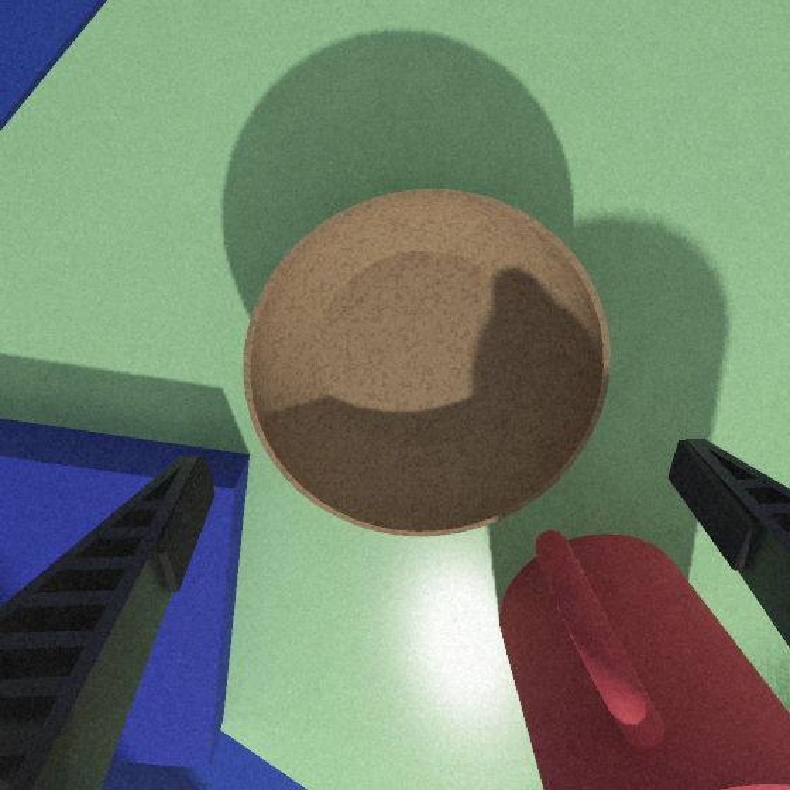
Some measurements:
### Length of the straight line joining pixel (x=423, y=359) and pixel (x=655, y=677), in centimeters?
10.8 centimetres

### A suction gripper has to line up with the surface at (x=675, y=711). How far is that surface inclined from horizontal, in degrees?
90°

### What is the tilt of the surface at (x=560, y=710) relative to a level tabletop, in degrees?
90°

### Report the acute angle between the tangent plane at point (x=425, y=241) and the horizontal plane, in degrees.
37°

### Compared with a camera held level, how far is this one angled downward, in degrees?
68°

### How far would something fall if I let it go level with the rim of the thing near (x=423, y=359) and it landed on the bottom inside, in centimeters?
2.5 centimetres

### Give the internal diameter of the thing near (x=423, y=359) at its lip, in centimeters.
9.5 centimetres

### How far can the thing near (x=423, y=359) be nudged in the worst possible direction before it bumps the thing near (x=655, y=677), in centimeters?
1.0 centimetres

